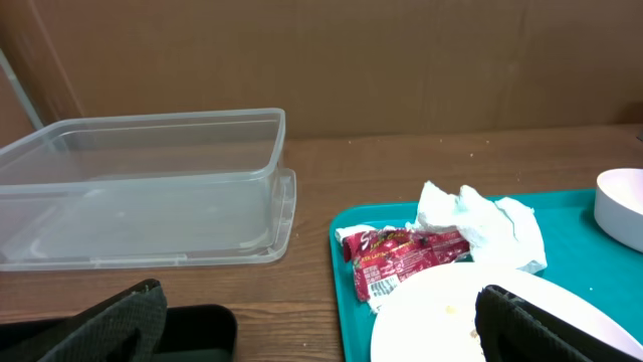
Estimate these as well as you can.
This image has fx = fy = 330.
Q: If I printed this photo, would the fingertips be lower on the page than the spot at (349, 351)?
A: no
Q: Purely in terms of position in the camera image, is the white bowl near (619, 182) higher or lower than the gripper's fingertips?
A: higher
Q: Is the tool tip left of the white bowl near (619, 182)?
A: yes
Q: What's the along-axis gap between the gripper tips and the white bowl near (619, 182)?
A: about 26.5 centimeters
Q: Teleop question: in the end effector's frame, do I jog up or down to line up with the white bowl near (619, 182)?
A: down
